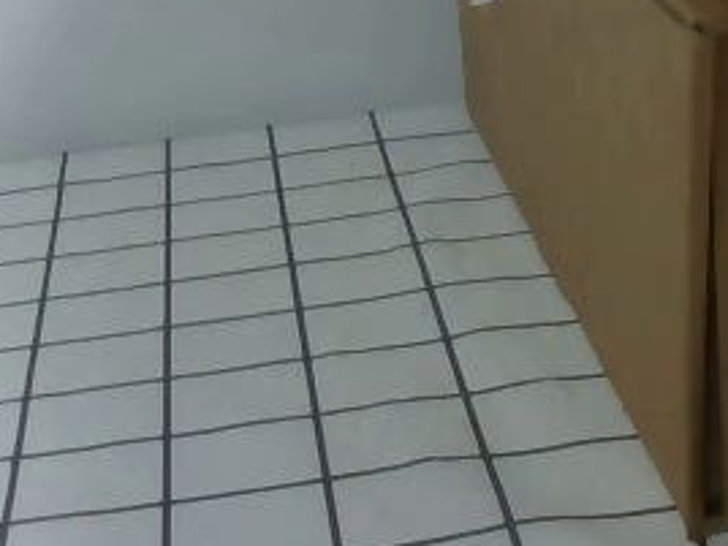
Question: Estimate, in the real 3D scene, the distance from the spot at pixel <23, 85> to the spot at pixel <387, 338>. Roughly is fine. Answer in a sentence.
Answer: The real-world distance between the spot at pixel <23, 85> and the spot at pixel <387, 338> is approximately 25 cm.

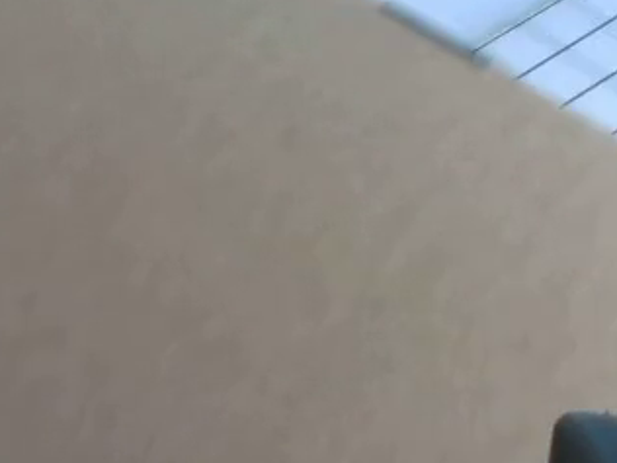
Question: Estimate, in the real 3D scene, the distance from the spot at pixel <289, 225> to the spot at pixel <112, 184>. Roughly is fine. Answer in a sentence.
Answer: The real-world distance between the spot at pixel <289, 225> and the spot at pixel <112, 184> is approximately 6 cm.

